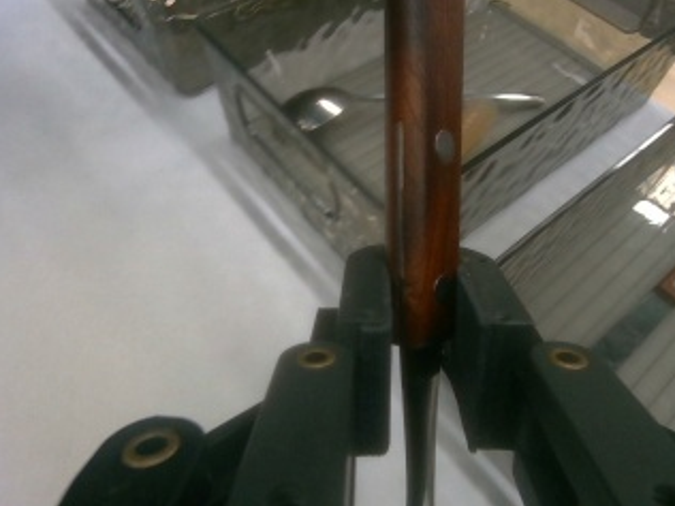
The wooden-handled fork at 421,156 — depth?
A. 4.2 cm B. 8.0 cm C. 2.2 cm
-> B
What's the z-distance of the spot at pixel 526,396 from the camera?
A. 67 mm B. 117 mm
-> A
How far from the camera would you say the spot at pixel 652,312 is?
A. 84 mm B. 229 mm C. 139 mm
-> B
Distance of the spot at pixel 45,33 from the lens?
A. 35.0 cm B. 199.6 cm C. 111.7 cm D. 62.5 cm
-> A
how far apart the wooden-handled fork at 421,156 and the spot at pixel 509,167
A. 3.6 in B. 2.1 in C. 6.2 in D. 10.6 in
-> C
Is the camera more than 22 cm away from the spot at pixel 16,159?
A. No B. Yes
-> B
